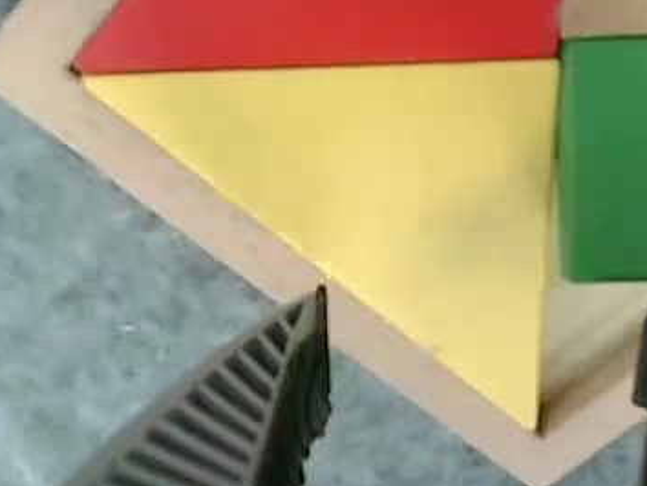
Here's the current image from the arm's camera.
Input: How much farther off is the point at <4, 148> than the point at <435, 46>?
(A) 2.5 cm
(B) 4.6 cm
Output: A
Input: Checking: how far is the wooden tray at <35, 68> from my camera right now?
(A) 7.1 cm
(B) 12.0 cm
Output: B
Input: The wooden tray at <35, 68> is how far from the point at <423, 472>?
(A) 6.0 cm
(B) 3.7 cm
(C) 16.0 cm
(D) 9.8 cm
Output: D
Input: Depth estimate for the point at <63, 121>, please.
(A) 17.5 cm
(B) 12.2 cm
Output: B
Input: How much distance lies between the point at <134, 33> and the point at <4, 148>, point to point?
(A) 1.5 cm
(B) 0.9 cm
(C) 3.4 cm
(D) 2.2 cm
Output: C
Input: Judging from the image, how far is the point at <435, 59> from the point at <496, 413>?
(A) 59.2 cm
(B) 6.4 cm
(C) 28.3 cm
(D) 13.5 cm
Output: B
